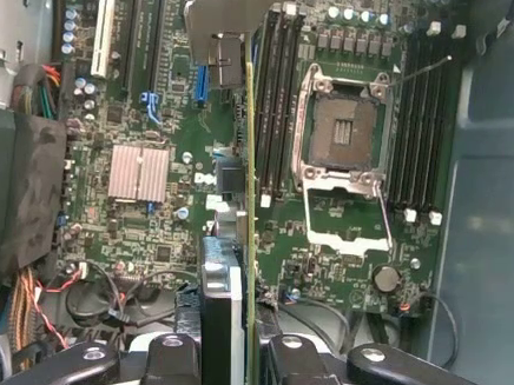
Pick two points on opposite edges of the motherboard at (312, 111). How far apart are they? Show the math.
Real span: about 30.4 cm
Edges: (73, 90), (451, 124)
Apparent span = sqrt((451 - 73)^2 + (124 - 90)^2) = 380 px
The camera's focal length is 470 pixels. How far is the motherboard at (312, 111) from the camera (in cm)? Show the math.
Distance from the camera = focal length * real span / apparent span = 470 * 30.4 / 380 = 37.6 cm
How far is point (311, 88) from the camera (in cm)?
37.1
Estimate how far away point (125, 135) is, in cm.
37.1
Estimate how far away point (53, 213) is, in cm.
34.1
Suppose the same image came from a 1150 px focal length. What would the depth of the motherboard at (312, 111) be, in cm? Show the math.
Distance from the camera = focal length * real span / apparent span = 1150 * 30.4 / 380 = 92.0 cm
